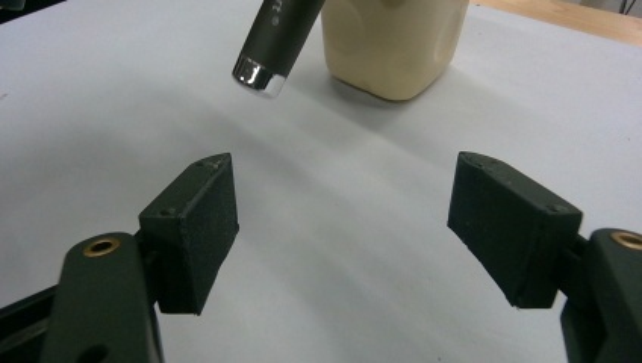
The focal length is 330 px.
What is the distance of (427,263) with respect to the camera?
16.5 centimetres

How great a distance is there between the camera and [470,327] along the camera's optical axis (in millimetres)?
146

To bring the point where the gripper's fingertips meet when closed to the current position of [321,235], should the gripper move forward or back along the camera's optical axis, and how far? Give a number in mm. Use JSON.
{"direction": "forward", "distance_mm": 66}

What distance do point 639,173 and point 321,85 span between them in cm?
21.2

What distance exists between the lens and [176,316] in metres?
0.155

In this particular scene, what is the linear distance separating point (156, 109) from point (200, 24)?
14.0 centimetres

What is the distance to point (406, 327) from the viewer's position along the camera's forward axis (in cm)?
14.7

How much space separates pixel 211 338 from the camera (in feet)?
0.486

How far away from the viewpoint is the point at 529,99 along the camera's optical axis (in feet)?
0.783

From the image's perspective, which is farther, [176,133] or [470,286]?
[176,133]

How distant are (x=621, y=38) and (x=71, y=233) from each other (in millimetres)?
465

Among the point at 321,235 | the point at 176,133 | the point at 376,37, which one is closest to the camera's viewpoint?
the point at 321,235

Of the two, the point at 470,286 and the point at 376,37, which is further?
the point at 376,37

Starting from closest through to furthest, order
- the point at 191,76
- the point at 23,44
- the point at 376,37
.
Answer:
the point at 376,37 < the point at 191,76 < the point at 23,44

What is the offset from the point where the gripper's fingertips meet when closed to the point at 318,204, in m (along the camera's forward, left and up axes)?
(0.078, 0.010, -0.005)

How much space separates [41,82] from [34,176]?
0.428 feet

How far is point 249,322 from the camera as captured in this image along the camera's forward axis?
0.151 m

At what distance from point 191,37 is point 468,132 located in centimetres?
27.8

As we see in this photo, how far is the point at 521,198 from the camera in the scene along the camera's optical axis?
77mm

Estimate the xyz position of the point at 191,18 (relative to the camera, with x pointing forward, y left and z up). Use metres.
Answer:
(0.356, 0.140, 0.179)

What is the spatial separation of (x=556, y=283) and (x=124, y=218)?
0.208 m

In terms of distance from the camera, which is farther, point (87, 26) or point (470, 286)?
point (87, 26)

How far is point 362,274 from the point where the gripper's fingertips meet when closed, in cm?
6.5

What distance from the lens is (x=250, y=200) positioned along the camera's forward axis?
0.643 ft

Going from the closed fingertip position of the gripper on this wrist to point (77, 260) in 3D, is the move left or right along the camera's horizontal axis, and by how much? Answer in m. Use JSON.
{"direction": "left", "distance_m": 0.057}

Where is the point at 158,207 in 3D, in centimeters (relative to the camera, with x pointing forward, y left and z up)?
(7.3, 3.6, -0.6)

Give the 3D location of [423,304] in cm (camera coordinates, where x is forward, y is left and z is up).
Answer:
(15.3, -4.8, -5.7)
